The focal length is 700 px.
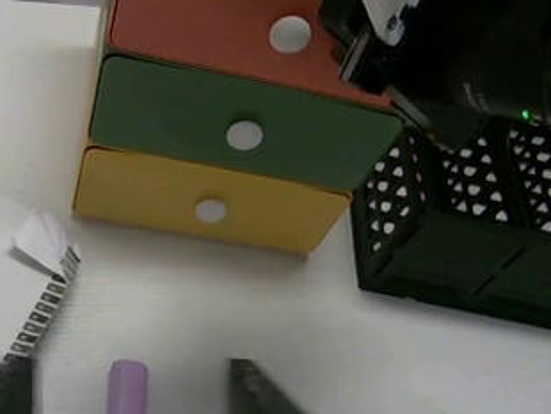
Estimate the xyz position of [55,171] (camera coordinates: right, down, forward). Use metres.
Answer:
(-0.164, -0.028, 0.512)

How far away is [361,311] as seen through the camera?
0.534 metres

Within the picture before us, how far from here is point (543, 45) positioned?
0.844 ft

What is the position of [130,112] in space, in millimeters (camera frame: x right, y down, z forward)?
(-87, -57, 422)

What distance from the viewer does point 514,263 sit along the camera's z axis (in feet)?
1.742

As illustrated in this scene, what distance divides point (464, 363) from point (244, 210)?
202mm

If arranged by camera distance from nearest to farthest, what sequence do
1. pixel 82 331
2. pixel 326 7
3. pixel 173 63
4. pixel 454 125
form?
pixel 326 7, pixel 454 125, pixel 173 63, pixel 82 331

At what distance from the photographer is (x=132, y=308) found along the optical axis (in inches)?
18.11

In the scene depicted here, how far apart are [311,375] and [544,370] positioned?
0.198 m

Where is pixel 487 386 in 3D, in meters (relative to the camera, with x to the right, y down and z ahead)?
(0.154, 0.132, 0.532)

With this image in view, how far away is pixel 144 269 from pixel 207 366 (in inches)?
3.31

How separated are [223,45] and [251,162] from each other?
92 millimetres

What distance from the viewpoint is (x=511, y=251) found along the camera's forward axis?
1.705 ft

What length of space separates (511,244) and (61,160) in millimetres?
328

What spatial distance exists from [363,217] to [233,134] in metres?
0.171

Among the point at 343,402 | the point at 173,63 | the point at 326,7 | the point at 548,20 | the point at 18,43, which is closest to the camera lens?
the point at 548,20

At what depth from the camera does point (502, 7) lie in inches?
10.44

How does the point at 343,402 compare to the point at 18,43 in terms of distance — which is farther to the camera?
the point at 18,43

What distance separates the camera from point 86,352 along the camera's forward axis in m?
0.426

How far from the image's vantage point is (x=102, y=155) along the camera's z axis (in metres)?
0.445

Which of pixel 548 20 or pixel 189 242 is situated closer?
pixel 548 20

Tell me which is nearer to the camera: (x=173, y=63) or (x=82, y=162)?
(x=173, y=63)

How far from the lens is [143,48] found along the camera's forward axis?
1.277 ft
